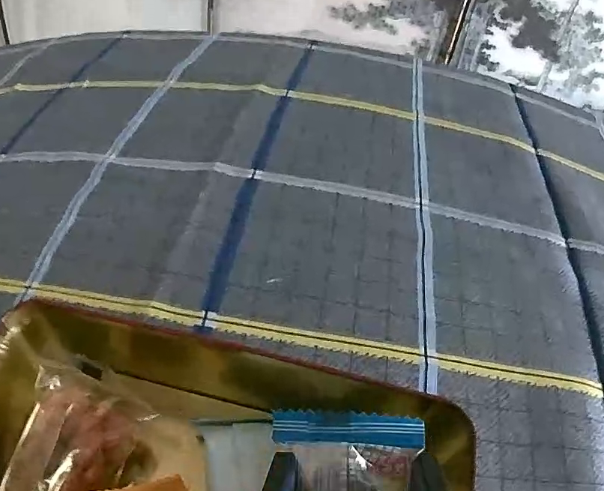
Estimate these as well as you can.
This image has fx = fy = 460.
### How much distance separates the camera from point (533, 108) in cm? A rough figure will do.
The camera is 41 cm from point (533, 108).

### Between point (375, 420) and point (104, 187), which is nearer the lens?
It's point (375, 420).

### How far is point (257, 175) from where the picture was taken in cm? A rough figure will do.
It's about 28 cm away.

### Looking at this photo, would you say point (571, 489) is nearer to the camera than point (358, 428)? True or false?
False

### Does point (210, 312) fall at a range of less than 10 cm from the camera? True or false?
False

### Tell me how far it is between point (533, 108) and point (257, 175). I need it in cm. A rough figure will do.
Roughly 29 cm in a straight line.

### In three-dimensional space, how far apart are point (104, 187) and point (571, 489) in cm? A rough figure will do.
Around 31 cm, point to point.

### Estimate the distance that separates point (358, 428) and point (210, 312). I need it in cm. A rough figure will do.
~11 cm

